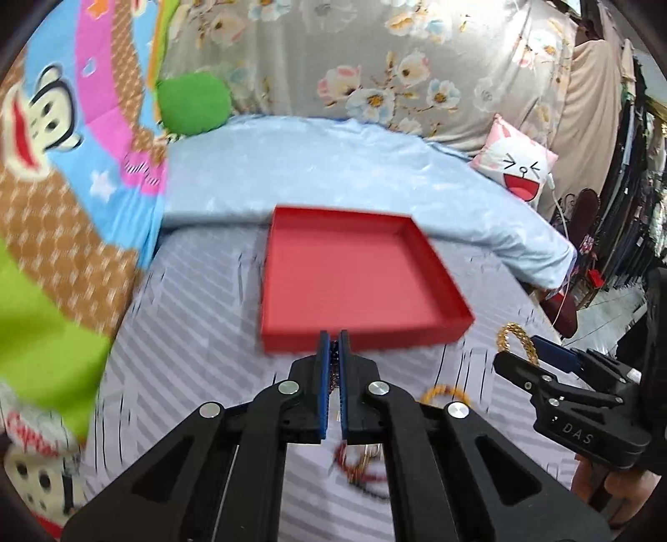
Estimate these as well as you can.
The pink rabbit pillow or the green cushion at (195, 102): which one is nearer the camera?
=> the green cushion
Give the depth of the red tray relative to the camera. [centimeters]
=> about 37.7 centimeters
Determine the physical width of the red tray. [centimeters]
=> about 25.7 centimeters
